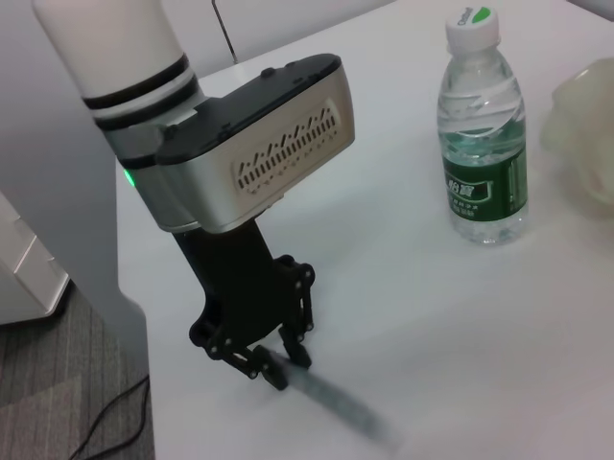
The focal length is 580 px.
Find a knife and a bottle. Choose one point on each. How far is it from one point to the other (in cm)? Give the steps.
Knife: pixel (331, 400), depth ≈ 39.9 cm
Bottle: pixel (484, 145), depth ≈ 40.4 cm
Offset across the image ≈ 20.5 cm
Depth offset = 40.4 − 39.9 = 0.5 cm
Straight-line distance = √(offset across the image² + depth offset²) = √(20.5² + 0.5²) = 20.5 cm
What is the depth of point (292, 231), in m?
0.54
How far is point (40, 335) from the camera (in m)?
1.66
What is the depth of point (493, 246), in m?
0.46
